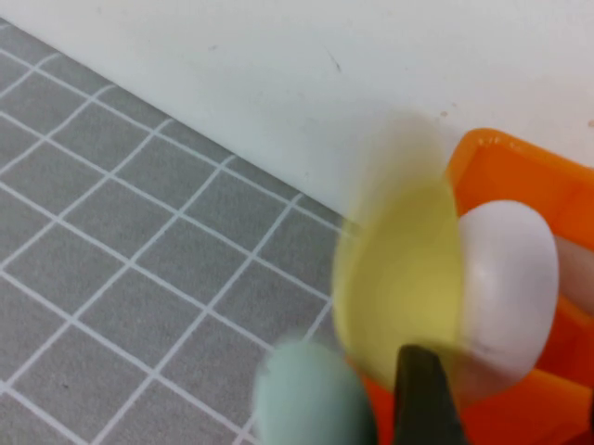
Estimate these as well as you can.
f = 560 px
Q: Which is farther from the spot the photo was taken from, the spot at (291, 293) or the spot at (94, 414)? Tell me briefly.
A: That would be the spot at (291, 293).
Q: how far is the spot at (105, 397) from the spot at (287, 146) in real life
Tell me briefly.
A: 0.182 metres or so.
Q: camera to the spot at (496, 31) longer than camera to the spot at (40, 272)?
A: No
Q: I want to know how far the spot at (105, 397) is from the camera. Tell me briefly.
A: Looks like 0.275 metres.
